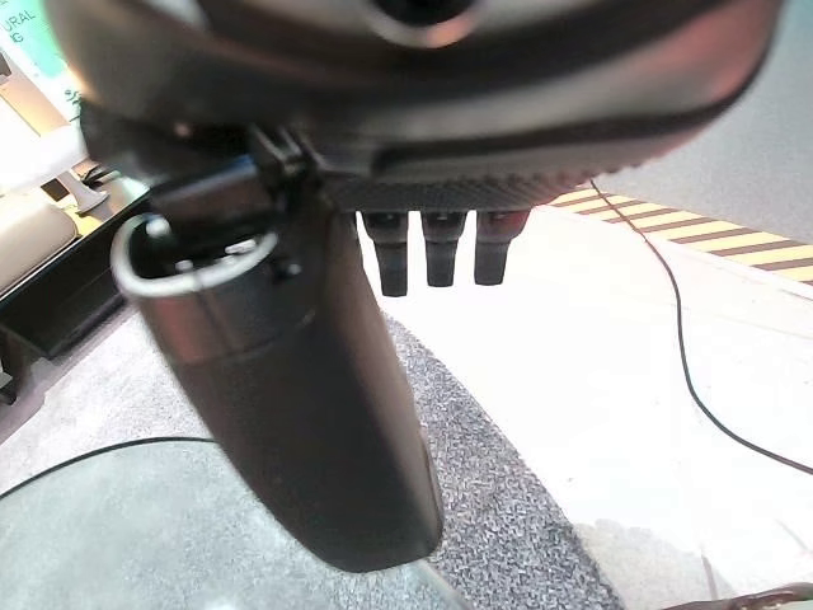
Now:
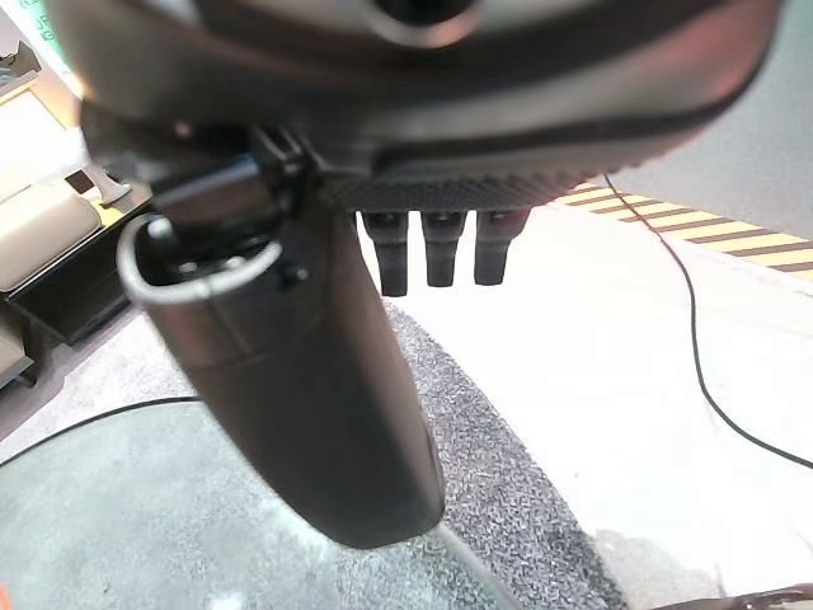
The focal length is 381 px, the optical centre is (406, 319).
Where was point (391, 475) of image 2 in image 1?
moved
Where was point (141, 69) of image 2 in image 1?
on the gripper
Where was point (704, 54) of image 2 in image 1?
on the gripper
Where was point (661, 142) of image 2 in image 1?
on the gripper
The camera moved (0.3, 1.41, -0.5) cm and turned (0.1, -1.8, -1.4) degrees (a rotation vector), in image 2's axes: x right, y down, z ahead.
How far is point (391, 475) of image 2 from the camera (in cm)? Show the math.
Same point in image 1: it moved, so can't triangulate
Estimated depth ≈ 9.1 cm
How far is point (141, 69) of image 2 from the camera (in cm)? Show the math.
Same point in image 1: it moves with the camera, so can't triangulate
Estimated depth ≈ 5.1 cm
